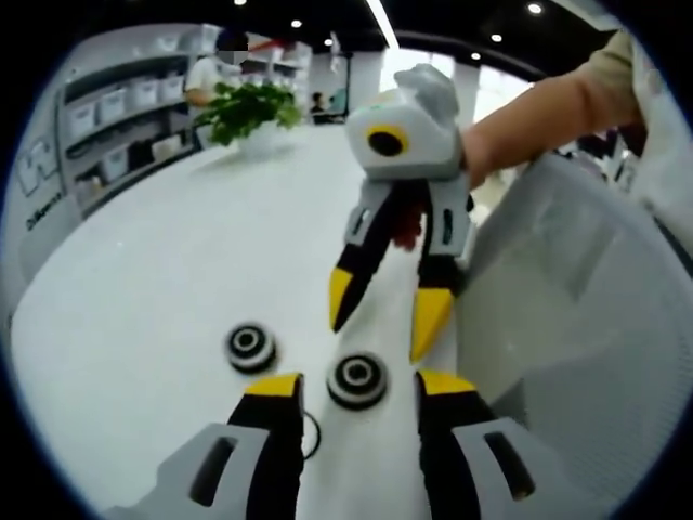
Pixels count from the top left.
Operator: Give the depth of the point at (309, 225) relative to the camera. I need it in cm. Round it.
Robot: around 33 cm
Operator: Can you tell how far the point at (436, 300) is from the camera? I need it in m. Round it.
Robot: around 0.13 m
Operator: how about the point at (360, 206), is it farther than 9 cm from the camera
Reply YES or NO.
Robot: YES
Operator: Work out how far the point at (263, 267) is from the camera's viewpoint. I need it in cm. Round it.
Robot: around 25 cm
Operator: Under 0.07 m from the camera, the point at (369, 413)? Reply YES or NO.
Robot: NO
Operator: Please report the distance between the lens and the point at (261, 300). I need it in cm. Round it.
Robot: around 22 cm
